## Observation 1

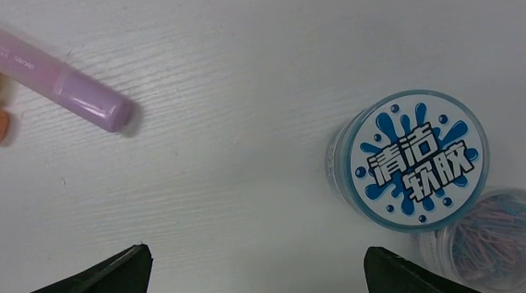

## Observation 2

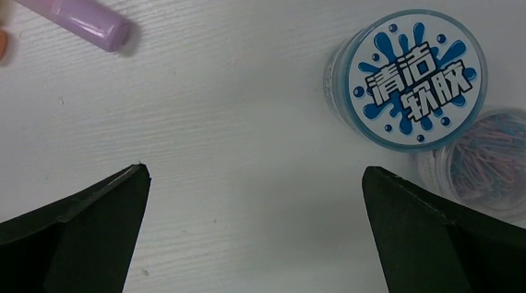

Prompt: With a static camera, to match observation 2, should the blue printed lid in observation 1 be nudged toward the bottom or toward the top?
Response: Toward the top

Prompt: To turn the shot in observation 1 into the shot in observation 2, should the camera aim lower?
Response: Yes

